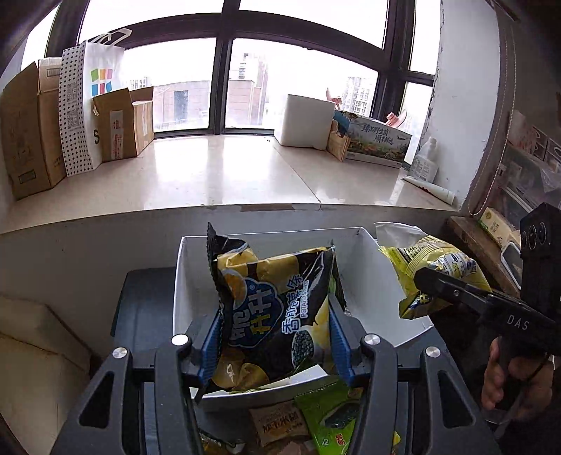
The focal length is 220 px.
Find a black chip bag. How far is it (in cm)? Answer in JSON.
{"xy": [273, 300], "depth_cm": 10.8}
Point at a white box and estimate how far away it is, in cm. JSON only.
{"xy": [372, 289], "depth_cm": 32.3}
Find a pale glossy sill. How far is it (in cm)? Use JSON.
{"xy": [207, 171], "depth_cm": 43.2}
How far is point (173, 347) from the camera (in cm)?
7.1
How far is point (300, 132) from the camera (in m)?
0.633
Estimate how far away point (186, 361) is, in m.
0.070
